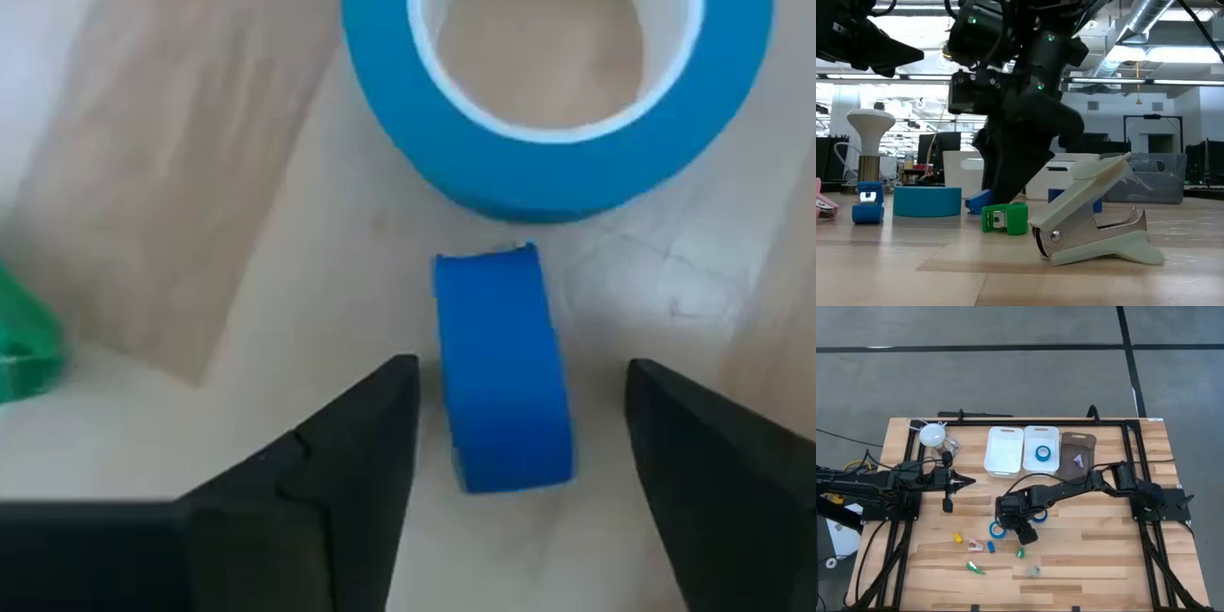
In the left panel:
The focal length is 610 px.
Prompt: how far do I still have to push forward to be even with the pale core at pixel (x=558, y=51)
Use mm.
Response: 17 millimeters

